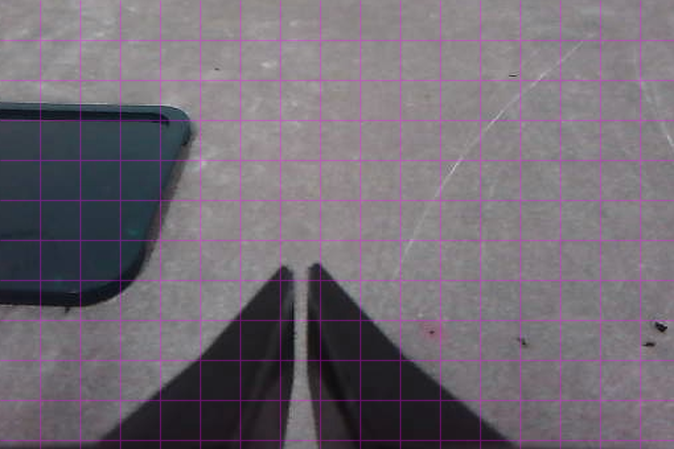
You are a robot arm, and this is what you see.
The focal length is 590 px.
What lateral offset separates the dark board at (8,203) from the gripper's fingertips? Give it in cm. 15.3 cm to the left
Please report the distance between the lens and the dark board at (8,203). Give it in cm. 31.7 cm
